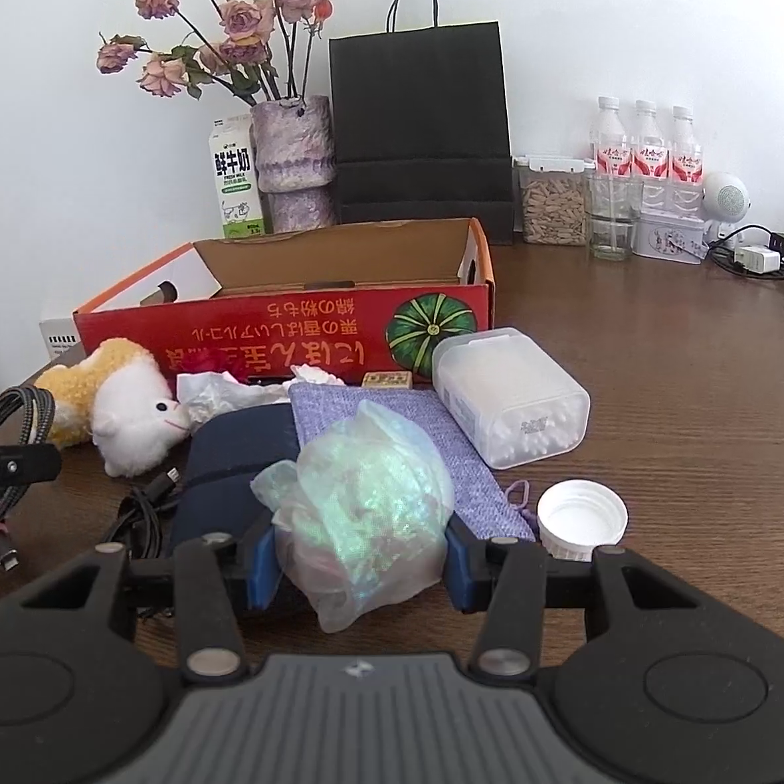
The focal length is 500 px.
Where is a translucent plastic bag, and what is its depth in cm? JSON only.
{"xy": [361, 509], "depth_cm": 11.6}
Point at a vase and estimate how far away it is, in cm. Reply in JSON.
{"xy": [292, 131], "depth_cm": 65.4}
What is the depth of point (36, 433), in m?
0.219
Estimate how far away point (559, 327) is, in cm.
40.2
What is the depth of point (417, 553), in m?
0.115
